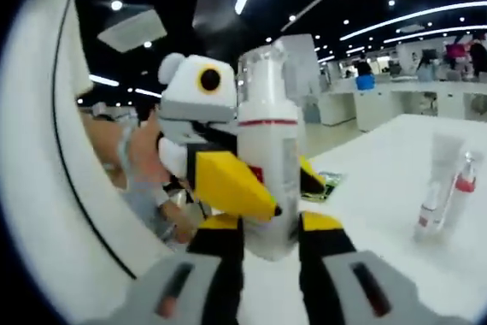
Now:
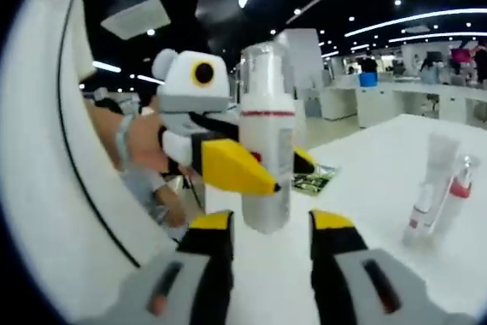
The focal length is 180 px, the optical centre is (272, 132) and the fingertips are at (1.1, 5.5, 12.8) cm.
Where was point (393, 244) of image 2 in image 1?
[404, 241]
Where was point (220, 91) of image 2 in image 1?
[227, 99]
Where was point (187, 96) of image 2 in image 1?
[192, 103]
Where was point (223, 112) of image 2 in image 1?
[228, 122]
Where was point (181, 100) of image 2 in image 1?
[186, 108]
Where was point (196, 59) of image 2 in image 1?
[201, 64]
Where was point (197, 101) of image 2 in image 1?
[203, 109]
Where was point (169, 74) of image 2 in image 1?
[175, 80]
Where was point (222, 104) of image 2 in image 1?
[228, 114]
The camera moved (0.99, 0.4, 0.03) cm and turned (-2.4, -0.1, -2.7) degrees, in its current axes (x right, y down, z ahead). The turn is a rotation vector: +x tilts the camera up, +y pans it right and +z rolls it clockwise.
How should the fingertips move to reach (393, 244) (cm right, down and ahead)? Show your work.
Same point in image 1: (404, 241)
Lens distortion: too large to triangulate
Estimated depth ~ 21.7 cm
Right of the camera ~ 21.5 cm
Down from the camera ~ 19.8 cm
Offset = (right, down, depth) - fingertips = (21.5, 19.8, 21.7) - (1.1, 5.5, 12.8) = (20.4, 14.3, 8.9) cm
Would closing now pinch that exact spot? no
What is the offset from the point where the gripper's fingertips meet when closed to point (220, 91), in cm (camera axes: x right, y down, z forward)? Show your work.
Same point in image 1: (227, 99)
Lens distortion: small
Corrected for the turn = (227, 99) rotated by (2.4, 0.1, 2.7) degrees = (229, 89)
Parallax in x = 229 - 220 = 9 px, too small to triangulate
Estimated depth ~ 18.7 cm
Right of the camera ~ -5.6 cm
Down from the camera ~ -4.5 cm
Offset = (right, down, depth) - fingertips = (-5.6, -4.5, 18.7) - (1.1, 5.5, 12.8) = (-6.7, -10.0, 5.9) cm
Would closing now pinch that exact spot? no
